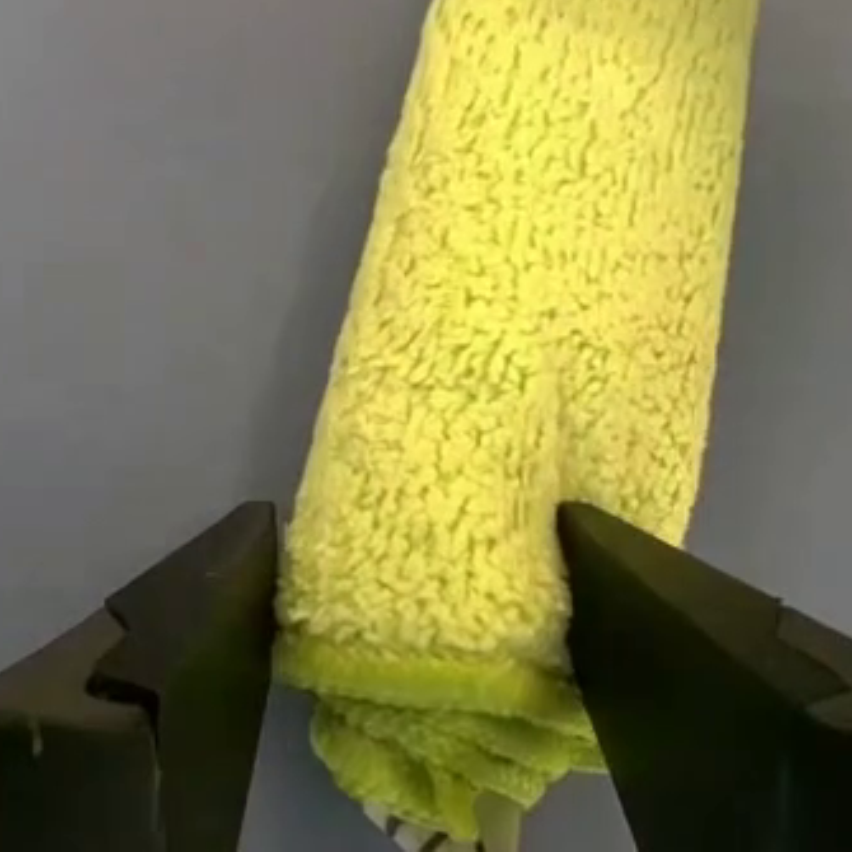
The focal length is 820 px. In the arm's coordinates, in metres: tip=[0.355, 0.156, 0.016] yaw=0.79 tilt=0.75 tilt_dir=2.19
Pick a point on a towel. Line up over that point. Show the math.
Towel: pixel (532, 367)
Spot straight below the gripper: (409, 537)
Gap right in the picture ≈ 0.016 m
Gap up in the picture ≈ 0.022 m
Picture right, in the arm's axes = (cos(yaw), sin(yaw)) = (cos(0.79), sin(0.79)) = (0.704, 0.710)
Picture up, in the arm's axes = (-sin(yaw), cos(yaw)) = (-0.710, 0.704)
Move = gap right × picture right + gap up × picture up = 0.016 × (0.704, 0.710) + 0.022 × (-0.710, 0.704) = (-0.004, 0.027) m
Target = tip + move = (0.355, 0.156) + (-0.004, 0.027) = (0.351, 0.183) m
Distance to move = √((-0.004)² + 0.027²) = 0.027 m
Lined up already (within 0.02 m)? 0.027 ≥ 0.02, so no
